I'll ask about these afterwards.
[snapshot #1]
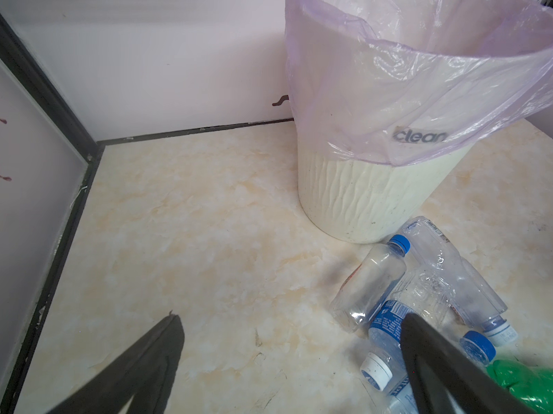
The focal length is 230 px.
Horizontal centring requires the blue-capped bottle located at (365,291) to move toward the left.
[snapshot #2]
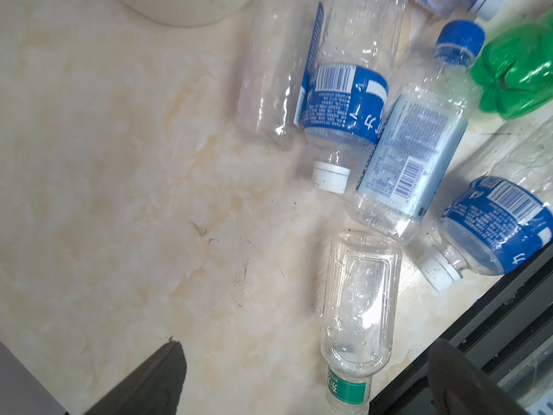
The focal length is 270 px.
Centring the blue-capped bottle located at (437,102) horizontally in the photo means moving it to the left.
